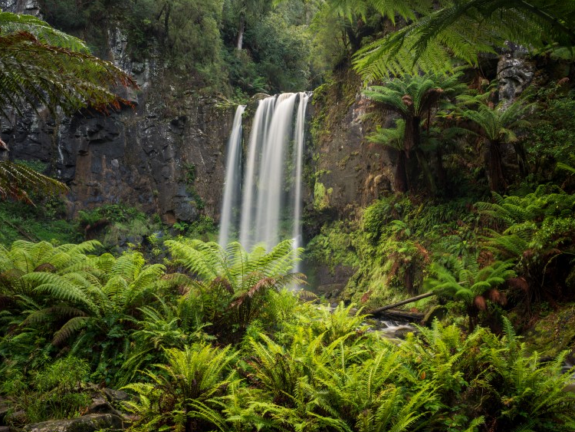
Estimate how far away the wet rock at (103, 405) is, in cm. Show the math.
Endpoints: (87, 410), (120, 413)
Real size ≈ 27.6 cm
Size in the image = √((120 - 87)² + (413 - 410)²) = 33 px
Focal length ≈ 400 px
Distance = focal length · real size / size in the image = 400 · 27.6 / 33 = 334.5 cm
